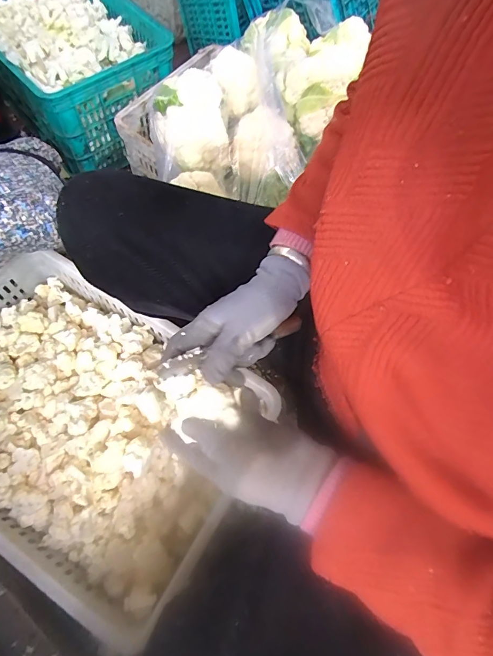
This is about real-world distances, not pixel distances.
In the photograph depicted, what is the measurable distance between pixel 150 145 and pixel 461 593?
2.494 feet

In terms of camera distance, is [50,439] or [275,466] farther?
[50,439]

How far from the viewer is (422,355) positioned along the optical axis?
0.191 metres

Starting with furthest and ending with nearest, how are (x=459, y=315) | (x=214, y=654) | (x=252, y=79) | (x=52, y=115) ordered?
(x=52, y=115) → (x=252, y=79) → (x=214, y=654) → (x=459, y=315)

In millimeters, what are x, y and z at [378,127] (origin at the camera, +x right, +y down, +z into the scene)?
(63, -97, 180)

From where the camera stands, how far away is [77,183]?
1.227 feet

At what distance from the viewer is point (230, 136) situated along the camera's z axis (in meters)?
0.643

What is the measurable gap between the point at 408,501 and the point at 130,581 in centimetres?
40.0

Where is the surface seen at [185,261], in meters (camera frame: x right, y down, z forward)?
(-0.065, -0.072, 0.392)

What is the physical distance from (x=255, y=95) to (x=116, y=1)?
569mm

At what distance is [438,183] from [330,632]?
317 millimetres

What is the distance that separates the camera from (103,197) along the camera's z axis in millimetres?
372

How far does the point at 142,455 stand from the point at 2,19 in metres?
1.164

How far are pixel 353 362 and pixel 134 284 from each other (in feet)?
0.905

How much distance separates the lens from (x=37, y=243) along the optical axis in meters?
0.530

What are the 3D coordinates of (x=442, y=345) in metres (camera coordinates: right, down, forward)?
(0.094, 0.008, 0.190)

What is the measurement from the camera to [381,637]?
0.297 meters

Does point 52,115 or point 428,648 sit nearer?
point 428,648

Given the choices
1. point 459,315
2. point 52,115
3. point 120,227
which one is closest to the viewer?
point 459,315

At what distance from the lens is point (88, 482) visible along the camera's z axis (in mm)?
509

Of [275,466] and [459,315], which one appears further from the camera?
[275,466]

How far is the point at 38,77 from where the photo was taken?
811 millimetres

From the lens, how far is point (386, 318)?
201 millimetres
